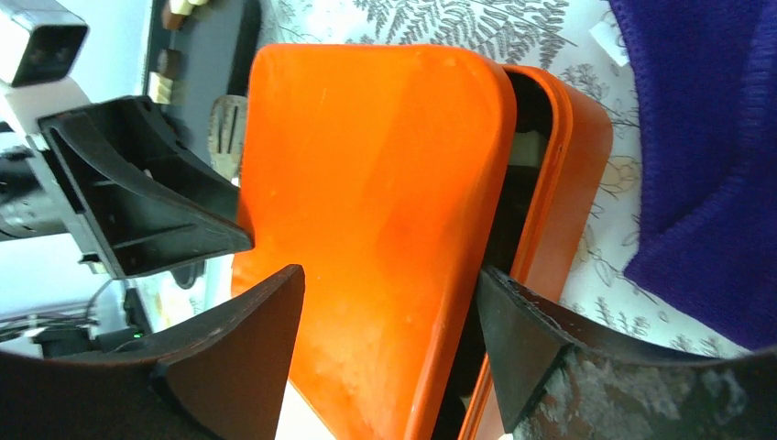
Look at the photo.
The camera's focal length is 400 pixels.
Input: Relative to the small white tag at (606, 32), is a rightward gripper move in the camera view a move toward or away from it? Format: JSON
Output: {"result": "toward"}
Input: Between the small white tag at (606, 32) and the image centre, which has the larger pixel x-coordinate, the centre or the object? Format: JSON
Output: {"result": "the object"}
